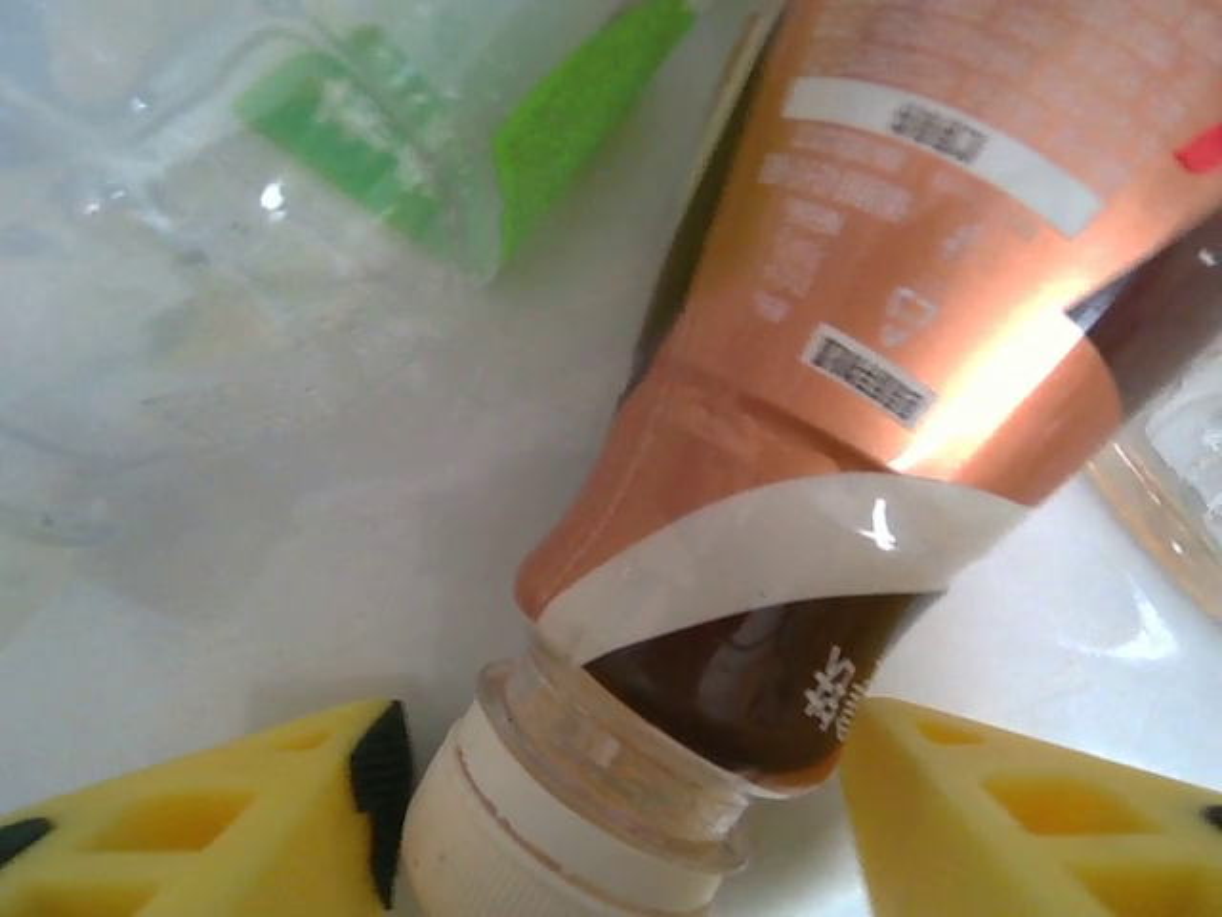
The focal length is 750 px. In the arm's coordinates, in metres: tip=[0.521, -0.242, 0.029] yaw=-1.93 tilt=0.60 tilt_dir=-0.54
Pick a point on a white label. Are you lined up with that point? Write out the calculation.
White label: pixel (1033, 172)
Going straight down, the gripper lands at: (624, 737)
Offset right in the image ≈ 0.024 m
Offset up in the image ≈ 0.049 m
Image right, in the arm's axes = (cos(yaw), sin(yaw)) = (cos(-1.93), sin(-1.93)) = (-0.352, -0.936)
Image up, in the arm's axes = (-sin(yaw), cos(yaw)) = (0.936, -0.352)
Move = offset right · image right + offset up · image up = 0.024 · (-0.352, -0.936) + 0.049 · (0.936, -0.352) = (0.037, -0.040) m
New position = tip + move = (0.521, -0.242) + (0.037, -0.040) = (0.558, -0.282) m
Length of the move = √(0.037² + (-0.040)²) = 0.054 m
Lined up (within 0.02 m)? 0.054 ≥ 0.02, so no
